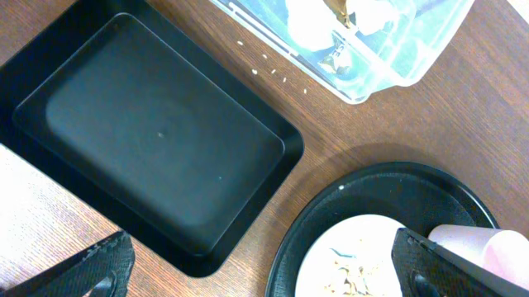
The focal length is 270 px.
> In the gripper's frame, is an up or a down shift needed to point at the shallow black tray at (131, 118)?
down
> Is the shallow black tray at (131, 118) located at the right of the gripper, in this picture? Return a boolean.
false
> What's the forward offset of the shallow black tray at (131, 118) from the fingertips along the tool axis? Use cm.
roughly 21 centimetres
